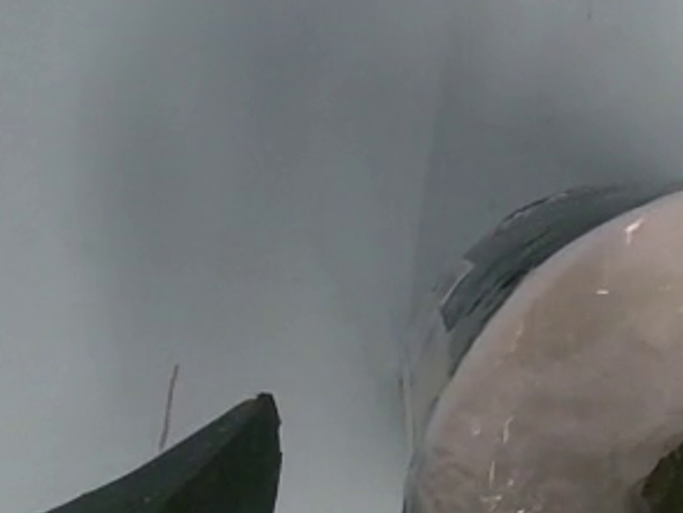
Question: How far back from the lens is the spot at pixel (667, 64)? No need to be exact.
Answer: Its depth is about 213 mm.

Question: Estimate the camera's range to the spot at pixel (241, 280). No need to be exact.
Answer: Depth: 221 mm.

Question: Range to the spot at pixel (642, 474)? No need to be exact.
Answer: Maybe 116 mm.

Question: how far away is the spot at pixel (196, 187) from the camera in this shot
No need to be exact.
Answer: 220 mm from the camera.

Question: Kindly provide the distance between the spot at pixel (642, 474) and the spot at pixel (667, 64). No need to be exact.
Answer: They're about 129 mm apart.

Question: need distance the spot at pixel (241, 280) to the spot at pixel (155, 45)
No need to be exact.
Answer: I get 57 mm.

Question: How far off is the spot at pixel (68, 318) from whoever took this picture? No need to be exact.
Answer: 223 mm.

